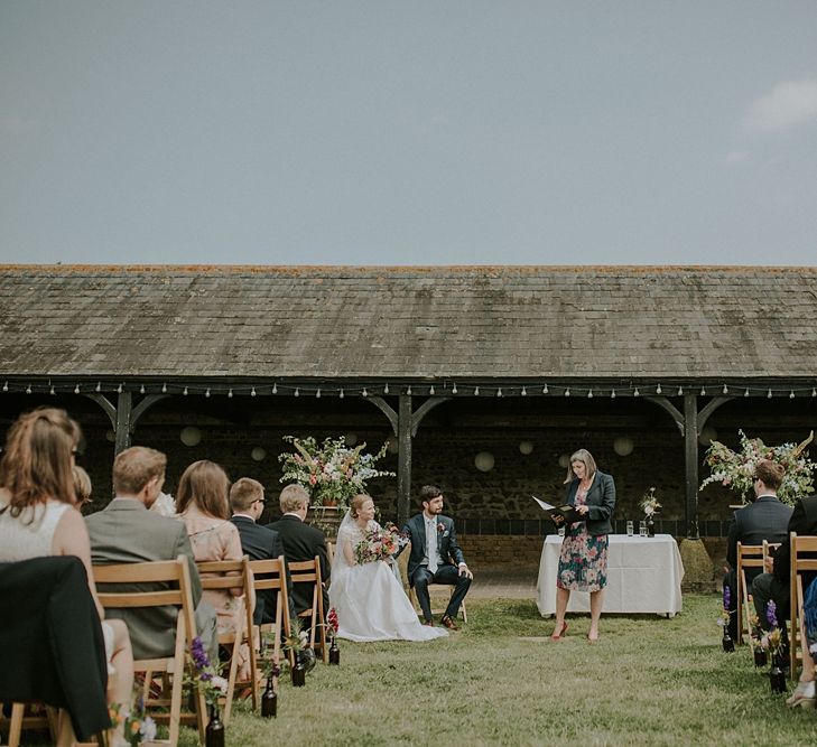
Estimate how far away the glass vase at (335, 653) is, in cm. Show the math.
Edge pixels: (333, 637), (333, 665)
Actual span ≈ 18.6 cm
Span in the image = 665 − 637 = 28 px
Focal length ≈ 870 px
Depth = focal length × actual span ÷ span in the image = 870 × 18.6 ÷ 28 = 577.9 cm
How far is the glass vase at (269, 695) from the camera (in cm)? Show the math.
Edge pixels: (269, 676), (269, 719)
Actual span ≈ 20.5 cm
Span in the image = 719 − 676 = 43 px
Depth = focal length × actual span ÷ span in the image = 870 × 20.5 ÷ 43 = 414.8 cm
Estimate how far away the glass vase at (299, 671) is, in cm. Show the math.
Edge pixels: (299, 652), (297, 687)
Actual span ≈ 20.3 cm
Span in the image = √((299 − 297)² + (687 − 652)²) = 35 px
Depth = focal length × actual span ÷ span in the image = 870 × 20.3 ÷ 35 = 504.6 cm
